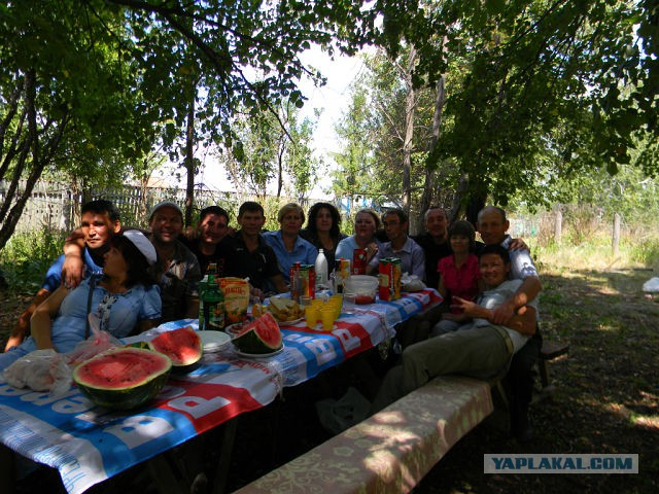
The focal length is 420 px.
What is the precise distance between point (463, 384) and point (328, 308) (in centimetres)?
109

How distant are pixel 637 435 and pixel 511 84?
3.57 m

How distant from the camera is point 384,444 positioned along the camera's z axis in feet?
6.64

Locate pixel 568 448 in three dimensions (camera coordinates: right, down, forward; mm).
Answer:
(1818, 1529, 3178)

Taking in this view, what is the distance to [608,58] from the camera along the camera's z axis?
13.5 feet

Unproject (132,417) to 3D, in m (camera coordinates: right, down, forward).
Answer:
(-0.69, 0.60, 1.46)

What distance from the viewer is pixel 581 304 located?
7.89 meters

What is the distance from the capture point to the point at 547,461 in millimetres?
3014

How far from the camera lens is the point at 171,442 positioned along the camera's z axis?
1.39m

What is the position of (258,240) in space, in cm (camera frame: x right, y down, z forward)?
(-70, -7, 413)

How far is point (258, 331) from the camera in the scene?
202 centimetres

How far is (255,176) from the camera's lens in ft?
54.6

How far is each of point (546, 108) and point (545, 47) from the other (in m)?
0.66

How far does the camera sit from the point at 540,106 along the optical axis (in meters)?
4.72

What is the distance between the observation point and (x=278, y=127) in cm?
2005

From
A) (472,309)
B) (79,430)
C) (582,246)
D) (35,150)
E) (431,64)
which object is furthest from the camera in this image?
(582,246)

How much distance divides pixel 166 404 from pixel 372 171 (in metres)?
24.3

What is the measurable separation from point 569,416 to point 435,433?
2235 millimetres

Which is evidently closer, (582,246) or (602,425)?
(602,425)

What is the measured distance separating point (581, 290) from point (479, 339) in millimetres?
7611

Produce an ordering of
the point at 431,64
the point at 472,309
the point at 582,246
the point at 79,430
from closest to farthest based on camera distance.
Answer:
the point at 79,430 < the point at 472,309 < the point at 431,64 < the point at 582,246

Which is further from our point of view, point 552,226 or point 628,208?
point 628,208

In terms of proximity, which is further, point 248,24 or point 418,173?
point 418,173
